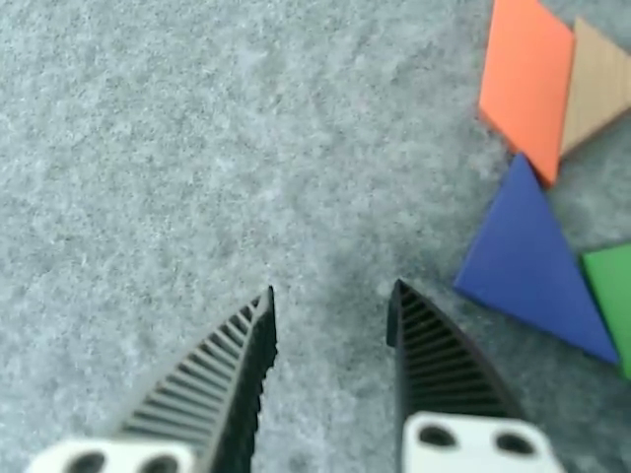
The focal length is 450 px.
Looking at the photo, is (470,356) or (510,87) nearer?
(470,356)

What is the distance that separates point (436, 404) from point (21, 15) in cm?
27.0

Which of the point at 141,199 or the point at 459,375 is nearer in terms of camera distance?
the point at 459,375

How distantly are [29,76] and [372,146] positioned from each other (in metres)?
0.176

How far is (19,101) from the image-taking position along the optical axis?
217 mm

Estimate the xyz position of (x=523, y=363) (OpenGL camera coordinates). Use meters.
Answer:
(0.066, -0.040, -0.137)

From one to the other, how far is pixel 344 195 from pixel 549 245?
0.213ft

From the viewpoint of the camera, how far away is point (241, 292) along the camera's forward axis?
162 mm

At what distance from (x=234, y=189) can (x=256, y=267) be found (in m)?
0.030

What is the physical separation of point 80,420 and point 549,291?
0.172 m

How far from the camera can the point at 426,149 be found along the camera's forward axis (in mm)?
153

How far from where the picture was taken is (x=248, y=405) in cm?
9.9

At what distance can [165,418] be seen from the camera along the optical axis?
86 millimetres

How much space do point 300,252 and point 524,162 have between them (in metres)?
0.076

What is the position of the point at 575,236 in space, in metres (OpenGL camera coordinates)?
(0.083, -0.001, -0.139)

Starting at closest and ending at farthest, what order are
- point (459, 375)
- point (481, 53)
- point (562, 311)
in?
point (459, 375) < point (562, 311) < point (481, 53)

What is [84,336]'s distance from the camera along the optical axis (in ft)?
0.591

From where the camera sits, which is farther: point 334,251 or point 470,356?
point 334,251

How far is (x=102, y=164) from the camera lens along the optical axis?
0.637ft

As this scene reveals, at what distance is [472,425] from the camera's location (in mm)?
75

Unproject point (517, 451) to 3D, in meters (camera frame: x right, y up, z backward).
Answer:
(0.035, -0.036, -0.074)

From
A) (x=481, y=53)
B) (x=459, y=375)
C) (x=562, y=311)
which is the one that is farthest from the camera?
(x=481, y=53)

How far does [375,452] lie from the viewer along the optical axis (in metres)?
0.143
